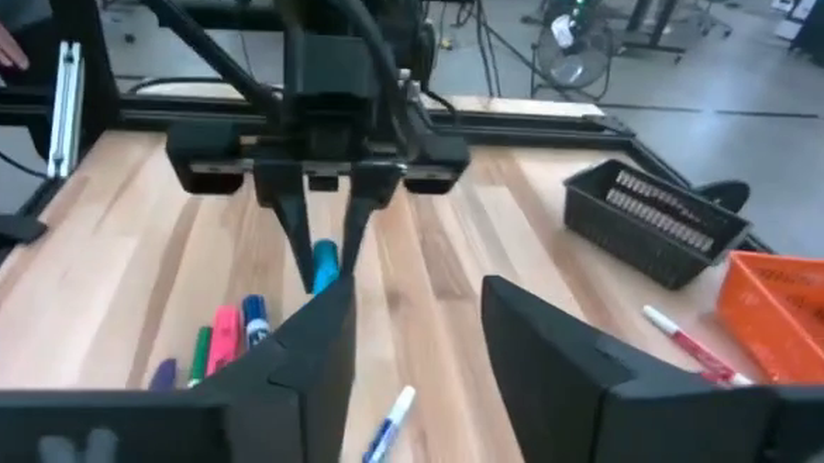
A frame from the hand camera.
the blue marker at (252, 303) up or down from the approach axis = down
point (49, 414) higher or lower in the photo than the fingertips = lower
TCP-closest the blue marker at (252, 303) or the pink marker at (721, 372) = blue marker
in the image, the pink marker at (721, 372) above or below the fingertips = below
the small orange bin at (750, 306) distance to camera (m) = 0.38
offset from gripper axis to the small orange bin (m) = 0.30 right, 0.15 down
